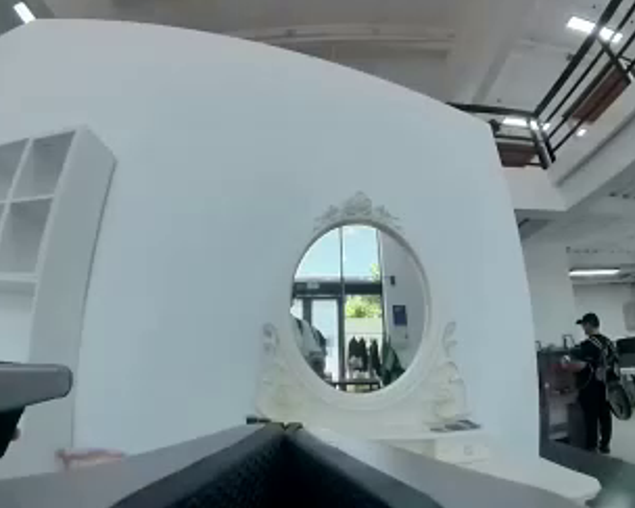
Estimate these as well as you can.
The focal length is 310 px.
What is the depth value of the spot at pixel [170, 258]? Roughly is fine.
105 cm
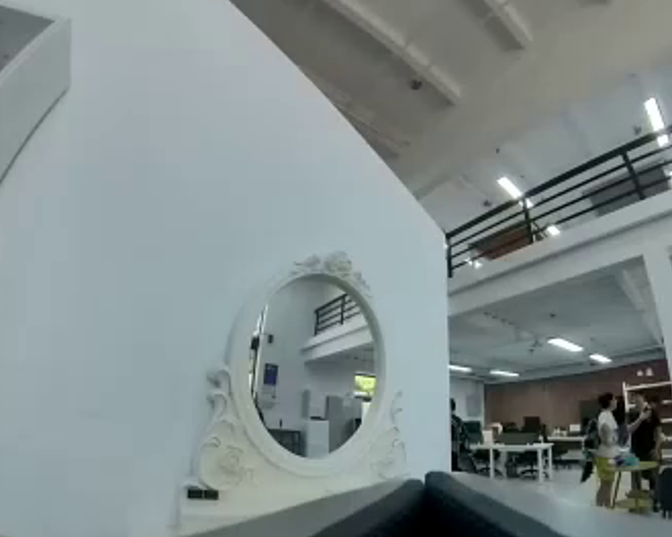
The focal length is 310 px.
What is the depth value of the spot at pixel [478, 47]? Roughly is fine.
401 cm
